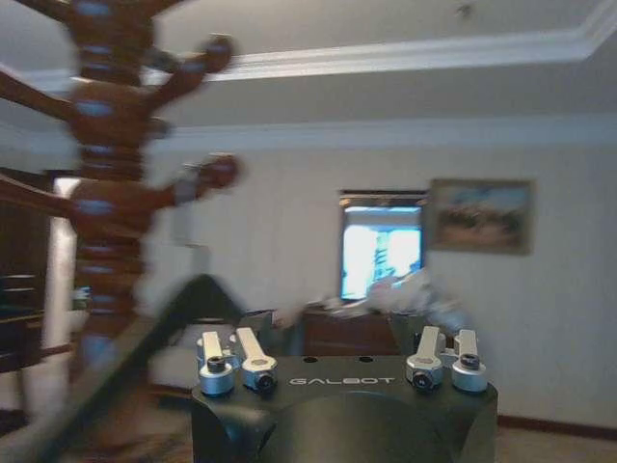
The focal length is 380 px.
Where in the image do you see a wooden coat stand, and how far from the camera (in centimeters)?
(107, 193), 35.4 centimeters

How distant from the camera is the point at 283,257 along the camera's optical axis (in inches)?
136.85

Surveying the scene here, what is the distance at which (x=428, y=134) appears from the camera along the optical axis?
3273mm

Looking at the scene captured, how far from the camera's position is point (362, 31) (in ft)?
7.241

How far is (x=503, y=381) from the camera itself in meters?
3.047

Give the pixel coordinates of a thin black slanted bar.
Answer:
[134, 367]

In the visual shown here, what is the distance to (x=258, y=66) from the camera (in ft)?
8.290

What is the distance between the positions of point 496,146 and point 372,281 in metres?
1.527

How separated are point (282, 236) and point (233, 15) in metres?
1.861

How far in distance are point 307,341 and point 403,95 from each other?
1961mm

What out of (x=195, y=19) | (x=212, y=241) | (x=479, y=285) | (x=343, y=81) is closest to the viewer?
(x=195, y=19)

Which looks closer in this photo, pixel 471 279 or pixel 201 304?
pixel 201 304

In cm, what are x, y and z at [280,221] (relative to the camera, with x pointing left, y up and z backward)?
(28.2, 13.6, -350.3)

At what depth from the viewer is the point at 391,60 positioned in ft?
7.742

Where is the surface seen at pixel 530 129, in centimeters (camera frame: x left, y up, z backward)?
(-180.8, 87.5, -310.5)

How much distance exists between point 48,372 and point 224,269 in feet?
6.842

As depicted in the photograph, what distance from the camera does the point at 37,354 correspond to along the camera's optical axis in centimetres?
403.7

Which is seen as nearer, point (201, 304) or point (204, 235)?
point (201, 304)

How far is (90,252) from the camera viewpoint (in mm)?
354
